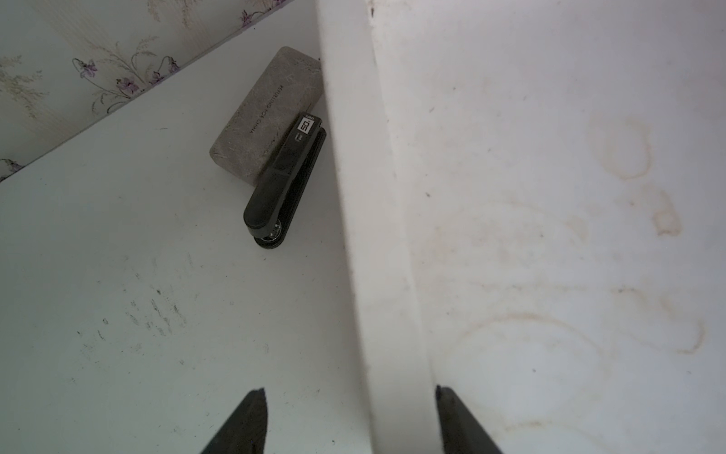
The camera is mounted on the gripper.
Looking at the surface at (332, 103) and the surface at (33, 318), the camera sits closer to the surface at (332, 103).
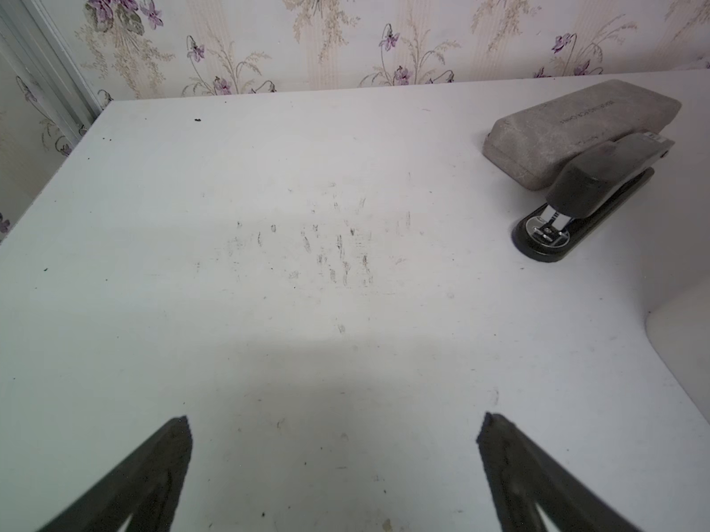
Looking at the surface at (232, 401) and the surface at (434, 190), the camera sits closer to the surface at (232, 401).
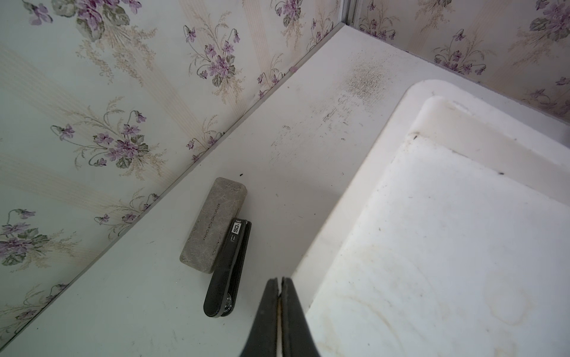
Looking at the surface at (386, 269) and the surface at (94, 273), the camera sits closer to the surface at (386, 269).
